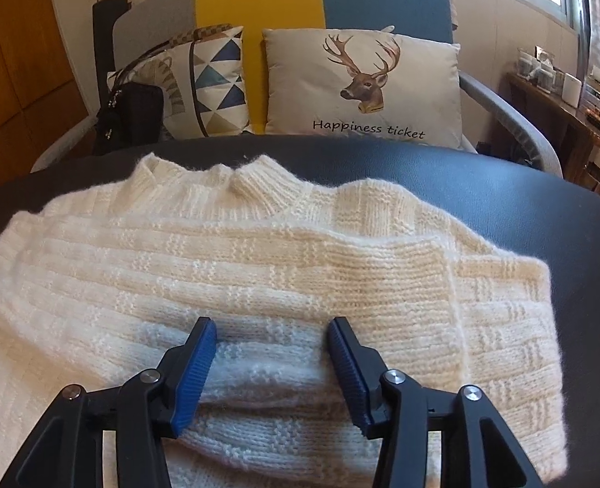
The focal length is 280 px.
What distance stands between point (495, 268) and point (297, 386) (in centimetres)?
14.1

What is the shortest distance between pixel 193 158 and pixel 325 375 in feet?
0.846

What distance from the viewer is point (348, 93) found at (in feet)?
1.858

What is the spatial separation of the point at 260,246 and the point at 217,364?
71 millimetres

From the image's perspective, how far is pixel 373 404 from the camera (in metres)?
0.070

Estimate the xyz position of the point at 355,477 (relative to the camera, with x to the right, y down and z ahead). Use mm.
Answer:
(25, 93, 80)

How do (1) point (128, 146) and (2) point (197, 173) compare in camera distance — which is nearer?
(2) point (197, 173)

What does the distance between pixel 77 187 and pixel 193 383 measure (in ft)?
1.144

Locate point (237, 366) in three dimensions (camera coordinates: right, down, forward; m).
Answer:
(-0.026, 0.052, 0.108)

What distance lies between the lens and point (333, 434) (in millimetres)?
93

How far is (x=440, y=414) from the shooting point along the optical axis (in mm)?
65

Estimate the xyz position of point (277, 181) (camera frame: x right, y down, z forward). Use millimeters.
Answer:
(-16, -45, 199)

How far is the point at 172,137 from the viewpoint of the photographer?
2.277 ft

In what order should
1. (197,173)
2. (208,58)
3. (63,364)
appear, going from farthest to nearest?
(208,58) → (197,173) → (63,364)

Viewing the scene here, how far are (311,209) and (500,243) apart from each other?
14.8 centimetres

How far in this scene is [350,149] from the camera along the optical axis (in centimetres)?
26.2

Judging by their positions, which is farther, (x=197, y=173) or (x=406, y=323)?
(x=197, y=173)

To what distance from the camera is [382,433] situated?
0.064 meters

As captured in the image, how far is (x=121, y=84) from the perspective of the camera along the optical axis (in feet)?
1.962

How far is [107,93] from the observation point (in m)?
0.775

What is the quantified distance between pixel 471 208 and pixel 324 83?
1.670 ft

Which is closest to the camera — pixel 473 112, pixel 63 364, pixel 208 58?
pixel 63 364

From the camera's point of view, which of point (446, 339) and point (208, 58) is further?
point (208, 58)
